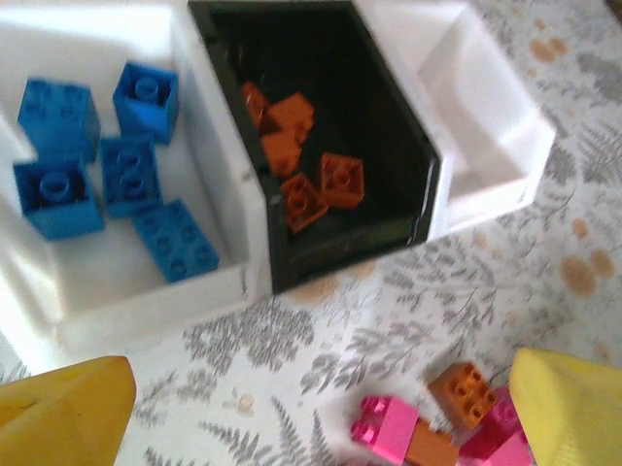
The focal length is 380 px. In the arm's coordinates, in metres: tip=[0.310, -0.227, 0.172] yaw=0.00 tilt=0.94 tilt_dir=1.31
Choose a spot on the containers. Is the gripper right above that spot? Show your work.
Containers: pixel (219, 282)
Going straight down, the gripper lands at: (237, 398)
Offset right in the image ~ -0.020 m
Offset up in the image ~ 0.056 m
Image right, in the arm's axes = (cos(yaw), sin(yaw)) = (cos(0.00), sin(0.00)) = (1.000, 0.000)
Image up, in the arm's axes = (-sin(yaw), cos(yaw)) = (0.000, 1.000)
Move = offset right * image right + offset up * image up = -0.020 * (1.000, 0.000) + 0.056 * (0.000, 1.000) = (-0.020, 0.056) m
New position = tip + move = (0.310, -0.227) + (-0.020, 0.056) = (0.290, -0.171) m
Length of the move = sqrt((-0.020)**2 + 0.056**2) = 0.059 m
Lined up (within 0.02 m)? 0.059 >= 0.02, so no
